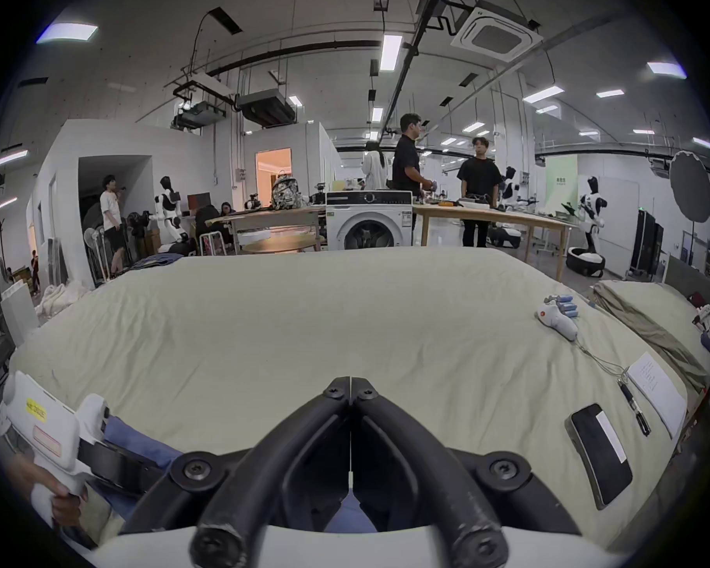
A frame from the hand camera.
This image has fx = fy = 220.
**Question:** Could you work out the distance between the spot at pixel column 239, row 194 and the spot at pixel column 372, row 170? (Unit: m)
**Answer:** 4.56

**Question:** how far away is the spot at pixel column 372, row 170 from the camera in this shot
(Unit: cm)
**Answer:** 289

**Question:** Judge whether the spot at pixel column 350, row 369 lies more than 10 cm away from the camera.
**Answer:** Yes.

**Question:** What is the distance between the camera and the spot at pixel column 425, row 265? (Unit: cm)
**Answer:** 78

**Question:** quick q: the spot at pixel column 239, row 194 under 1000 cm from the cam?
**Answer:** Yes.

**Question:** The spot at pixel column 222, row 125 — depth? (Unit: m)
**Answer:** 4.39

